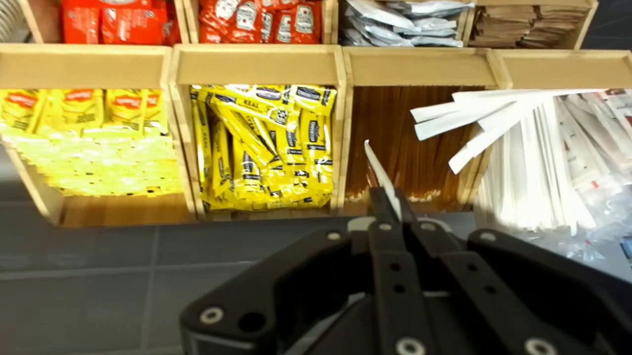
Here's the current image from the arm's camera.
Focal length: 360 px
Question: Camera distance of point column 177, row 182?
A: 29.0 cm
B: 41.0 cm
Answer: B: 41.0 cm

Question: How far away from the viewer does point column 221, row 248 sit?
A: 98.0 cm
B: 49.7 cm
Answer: B: 49.7 cm

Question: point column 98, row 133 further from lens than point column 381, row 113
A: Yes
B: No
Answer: B: No

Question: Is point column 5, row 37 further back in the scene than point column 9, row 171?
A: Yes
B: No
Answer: B: No

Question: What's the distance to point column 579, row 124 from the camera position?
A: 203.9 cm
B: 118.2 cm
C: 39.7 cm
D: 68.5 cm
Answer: C: 39.7 cm

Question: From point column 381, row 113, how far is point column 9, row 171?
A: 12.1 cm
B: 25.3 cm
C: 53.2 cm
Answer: C: 53.2 cm

